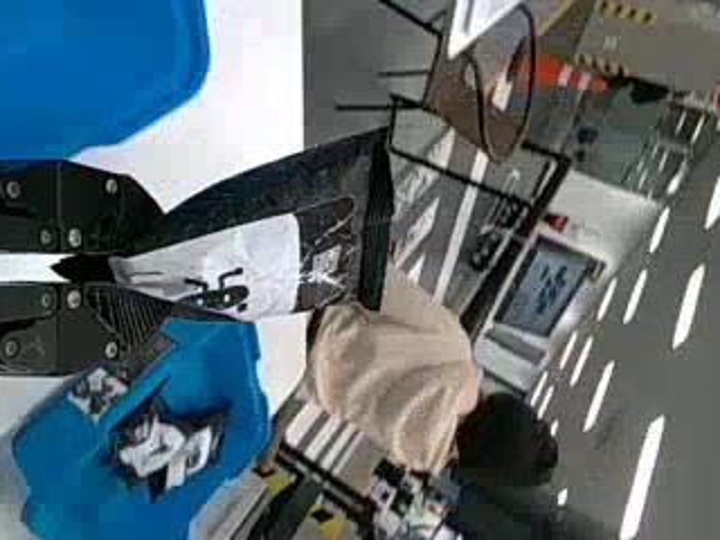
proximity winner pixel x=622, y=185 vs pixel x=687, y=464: pixel x=687, y=464
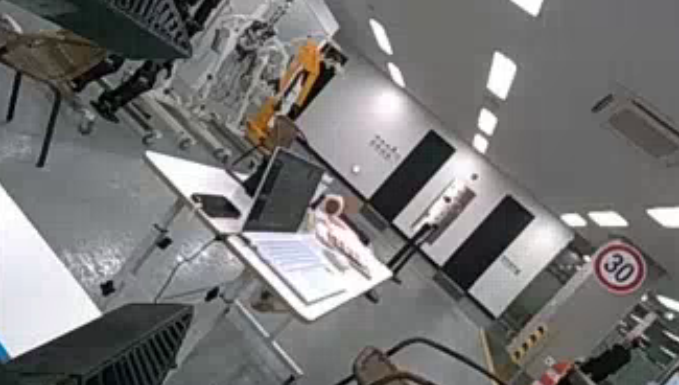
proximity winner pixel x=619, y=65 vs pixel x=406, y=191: pixel x=619, y=65
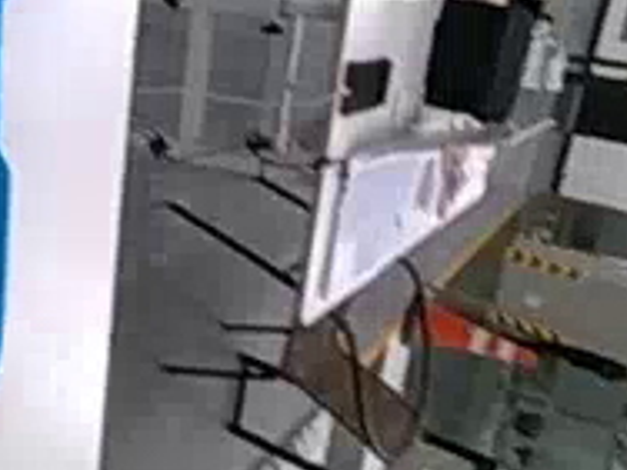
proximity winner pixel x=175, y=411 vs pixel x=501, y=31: pixel x=501, y=31
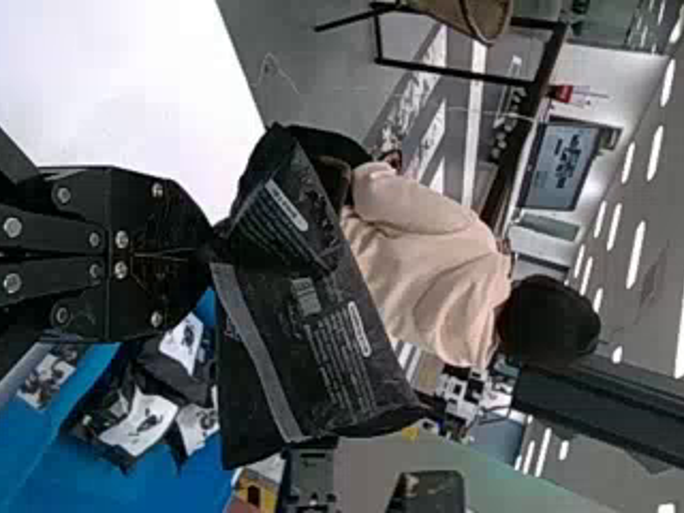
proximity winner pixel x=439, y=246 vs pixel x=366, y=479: pixel x=439, y=246
